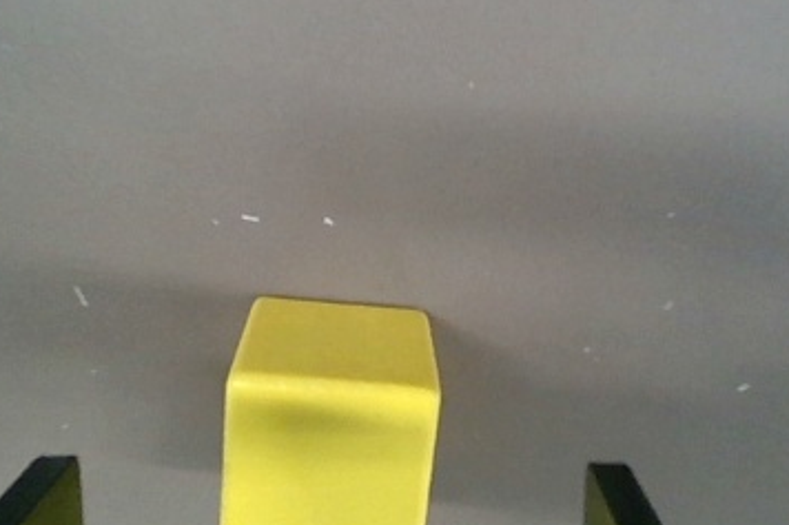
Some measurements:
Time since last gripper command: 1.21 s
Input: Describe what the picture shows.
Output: A smooth yellow block with rounded edges stands on a grey surface dotted with small pale specks, with the dark tips of two gripper fingers at the bottom corners.
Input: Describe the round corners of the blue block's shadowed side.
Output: The block in view is yellow, not blue.
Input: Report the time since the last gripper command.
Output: 1.21 s
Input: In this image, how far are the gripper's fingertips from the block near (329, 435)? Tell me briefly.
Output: Distance from the fingertips to the block near (329, 435): 1.5 inches.
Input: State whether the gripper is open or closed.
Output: The gripper is open, with its two fingers spread well apart.
